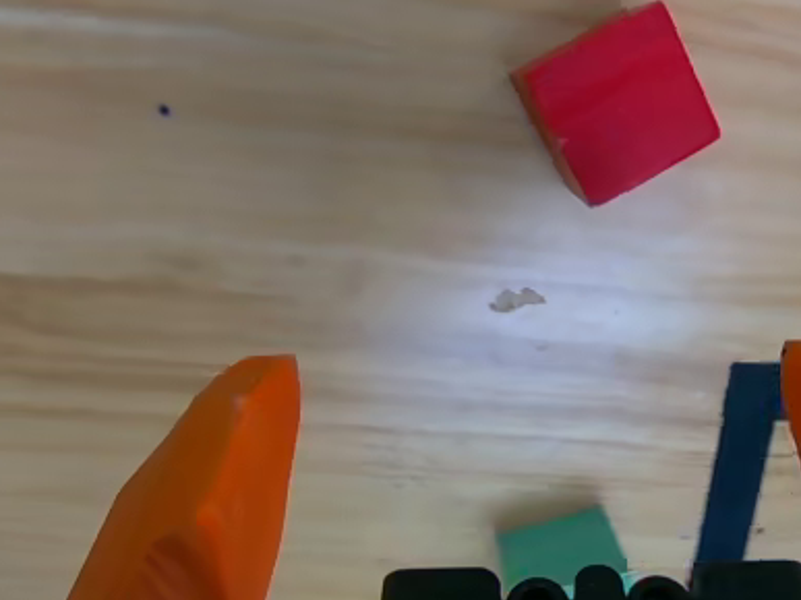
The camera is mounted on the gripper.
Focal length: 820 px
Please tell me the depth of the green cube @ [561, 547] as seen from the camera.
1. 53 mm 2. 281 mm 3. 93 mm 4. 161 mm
2
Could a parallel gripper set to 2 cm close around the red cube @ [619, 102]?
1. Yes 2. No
2
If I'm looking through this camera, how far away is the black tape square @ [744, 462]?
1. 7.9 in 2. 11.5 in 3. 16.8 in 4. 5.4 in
2
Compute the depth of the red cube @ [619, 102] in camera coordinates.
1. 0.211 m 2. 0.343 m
1
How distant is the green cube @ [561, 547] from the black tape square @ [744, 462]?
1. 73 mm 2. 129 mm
1
